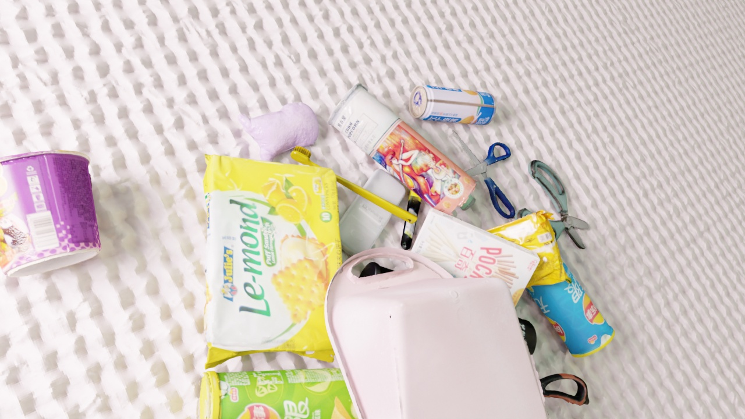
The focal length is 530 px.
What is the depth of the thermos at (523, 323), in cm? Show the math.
Opposite edges: (367, 263), (537, 340)
Physical size across the view ≈ 24.2 cm
Size in the image = √((537 - 367)² + (340 - 263)²) = 187 px
Depth = focal length × physical size / size in the image = 530 × 24.2 / 187 = 68.6 cm
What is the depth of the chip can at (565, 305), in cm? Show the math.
Opposite edges: (551, 284), (597, 351)
Physical size across the view ≈ 12.1 cm
Size in the image = √((597 - 551)² + (351 - 284)²) = 81 px
Depth = focal length × physical size / size in the image = 530 × 12.1 / 81 = 79.2 cm
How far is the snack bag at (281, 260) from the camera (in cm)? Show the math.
Opposite edges: (213, 154), (215, 366)
Physical size across the view ≈ 24.6 cm
Size in the image = √((215 - 213)² + (366 - 154)²) = 212 px
Depth = focal length × physical size / size in the image = 530 × 24.6 / 212 = 61.5 cm
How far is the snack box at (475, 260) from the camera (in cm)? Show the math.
Opposite edges: (419, 230), (529, 280)
Physical size across the view ≈ 16.2 cm
Size in the image = √((529 - 419)² + (280 - 230)²) = 121 px
Depth = focal length × physical size / size in the image = 530 × 16.2 / 121 = 71.0 cm
